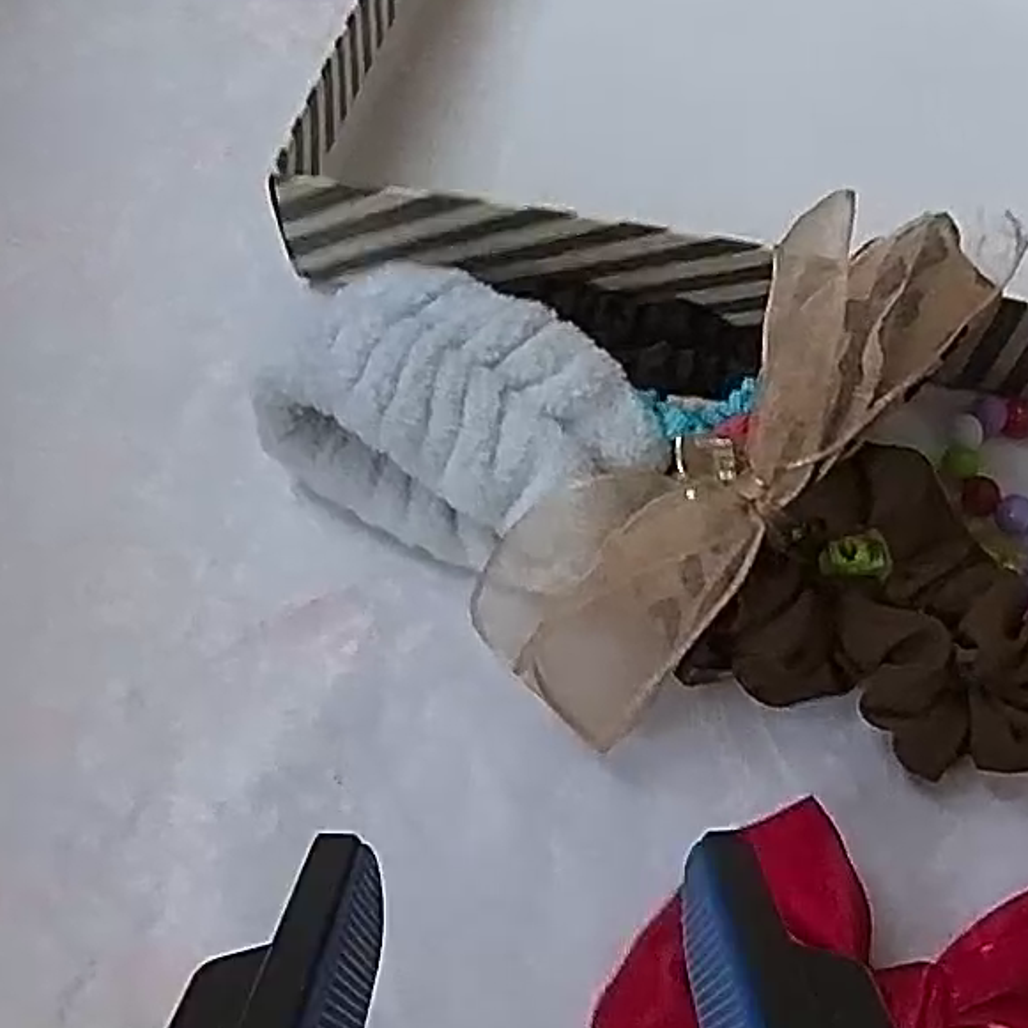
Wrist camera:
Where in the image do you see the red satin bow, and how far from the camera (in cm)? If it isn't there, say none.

column 979, row 1000, 17 centimeters

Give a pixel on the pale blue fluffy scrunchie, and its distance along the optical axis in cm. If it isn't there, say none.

column 448, row 425, 21 centimeters

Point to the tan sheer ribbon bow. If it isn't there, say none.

column 749, row 496

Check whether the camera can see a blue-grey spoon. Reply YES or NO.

NO.

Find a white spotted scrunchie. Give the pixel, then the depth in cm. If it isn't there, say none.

none

